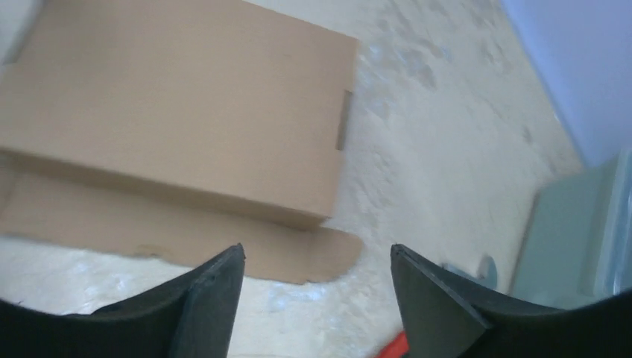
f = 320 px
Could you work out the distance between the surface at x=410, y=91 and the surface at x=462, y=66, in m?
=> 0.096 m
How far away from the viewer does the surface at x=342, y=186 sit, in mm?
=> 347 mm
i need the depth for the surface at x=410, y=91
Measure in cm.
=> 39.8 cm
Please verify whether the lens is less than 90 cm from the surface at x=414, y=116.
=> yes
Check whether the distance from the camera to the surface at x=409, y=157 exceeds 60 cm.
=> no
